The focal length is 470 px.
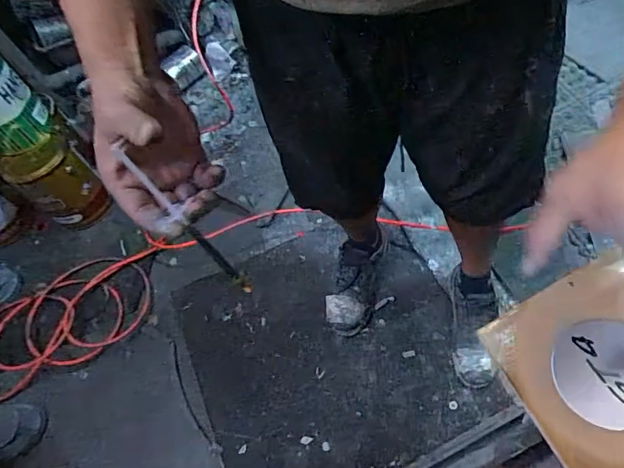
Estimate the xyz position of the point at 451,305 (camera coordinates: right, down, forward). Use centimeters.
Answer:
(33.5, 16.9, 109.2)

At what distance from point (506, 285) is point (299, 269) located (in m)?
0.507

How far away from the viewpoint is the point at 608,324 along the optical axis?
32.2 centimetres

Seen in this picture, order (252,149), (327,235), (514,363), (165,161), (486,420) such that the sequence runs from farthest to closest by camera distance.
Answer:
(252,149) > (327,235) > (486,420) > (165,161) > (514,363)

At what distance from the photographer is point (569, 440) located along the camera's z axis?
319 millimetres

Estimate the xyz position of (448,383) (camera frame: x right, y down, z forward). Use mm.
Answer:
(306, 329, 1018)

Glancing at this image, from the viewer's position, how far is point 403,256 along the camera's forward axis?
114.8 cm

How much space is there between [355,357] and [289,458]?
0.246 m

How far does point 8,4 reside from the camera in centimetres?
137.6

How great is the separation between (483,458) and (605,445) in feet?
0.298

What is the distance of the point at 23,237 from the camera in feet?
4.421

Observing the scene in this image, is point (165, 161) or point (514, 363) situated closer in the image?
point (514, 363)

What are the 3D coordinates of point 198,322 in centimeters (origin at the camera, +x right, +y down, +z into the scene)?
(-25.8, 20.8, 116.1)

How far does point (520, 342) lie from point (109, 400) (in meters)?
1.002

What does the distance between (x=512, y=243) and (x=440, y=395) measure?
1.267 feet

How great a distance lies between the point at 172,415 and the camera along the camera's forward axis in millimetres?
1083

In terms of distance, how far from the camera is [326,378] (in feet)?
3.532

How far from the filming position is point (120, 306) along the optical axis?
4.096ft

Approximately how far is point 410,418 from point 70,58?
1.369 m

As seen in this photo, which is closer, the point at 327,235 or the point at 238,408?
the point at 238,408

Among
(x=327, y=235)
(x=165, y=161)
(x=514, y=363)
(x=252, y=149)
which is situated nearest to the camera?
(x=514, y=363)

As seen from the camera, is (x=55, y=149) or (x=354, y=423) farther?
(x=55, y=149)

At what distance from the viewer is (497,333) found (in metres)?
0.358
